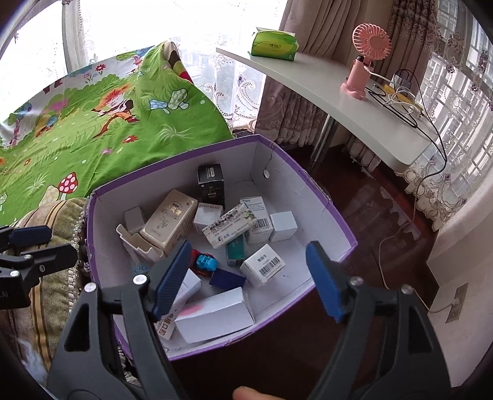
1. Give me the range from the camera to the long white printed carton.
26.6cm
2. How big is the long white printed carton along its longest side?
7.7cm
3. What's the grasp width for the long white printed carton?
3.8cm
